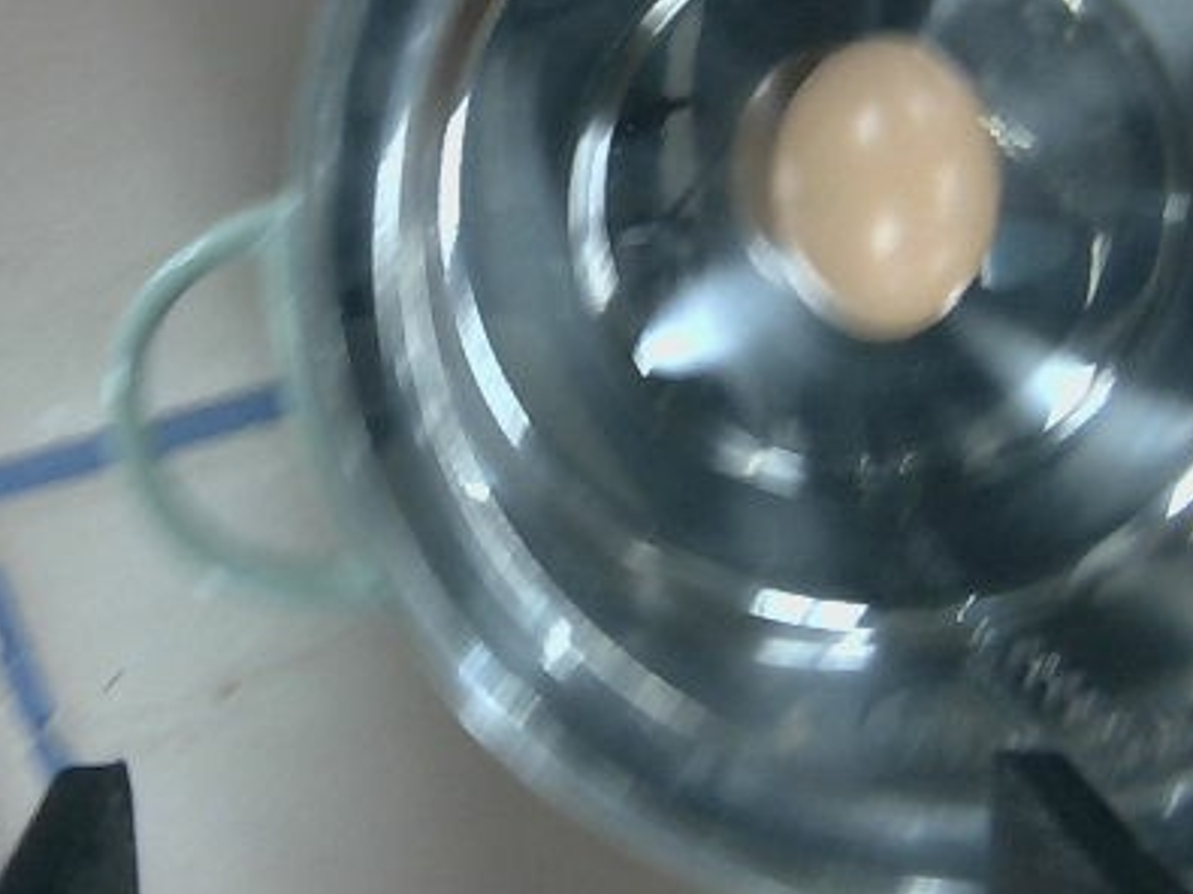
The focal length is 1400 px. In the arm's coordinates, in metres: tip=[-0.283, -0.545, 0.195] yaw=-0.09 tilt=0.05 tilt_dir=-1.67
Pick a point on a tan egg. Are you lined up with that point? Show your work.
Tan egg: pixel (880, 167)
Going straight down, the gripper lands at: (492, 397)
Error right in the image: about 0.072 m
Error up in the image: about 0.064 m
Image right, in the arm's axes = (cos(yaw), sin(yaw)) = (cos(-0.09), sin(-0.09)) = (0.996, -0.090)
Image up, in the arm's axes = (-sin(yaw), cos(yaw)) = (0.090, 0.996)
Move = error right * image right + error up * image up = 0.072 * (0.996, -0.090) + 0.064 * (0.090, 0.996) = (0.077, 0.057) m
New position = tip + move = (-0.283, -0.545) + (0.077, 0.057) = (-0.206, -0.488) m
Distance to move = sqrt(0.077^2 + 0.057^2) = 0.096 m
Lined up (within 0.02 m)? 0.096 >= 0.02, so no
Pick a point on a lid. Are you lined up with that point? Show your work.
Lid: pixel (747, 563)
Going straight down, the gripper lands at: (492, 397)
Error right in the image: about 0.053 m
Error up in the image: about -0.024 m
Image right, in the arm's axes = (cos(yaw), sin(yaw)) = (cos(-0.09), sin(-0.09)) = (0.996, -0.090)
Image up, in the arm's axes = (-sin(yaw), cos(yaw)) = (0.090, 0.996)
Move = error right * image right + error up * image up = 0.053 * (0.996, -0.090) + (-0.024) * (0.090, 0.996) = (0.051, -0.029) m
New position = tip + move = (-0.283, -0.545) + (0.051, -0.029) = (-0.232, -0.574) m
Distance to move = sqrt(0.051^2 + (-0.029)^2) = 0.059 m
Lined up (within 0.02 m)? 0.059 >= 0.02, so no
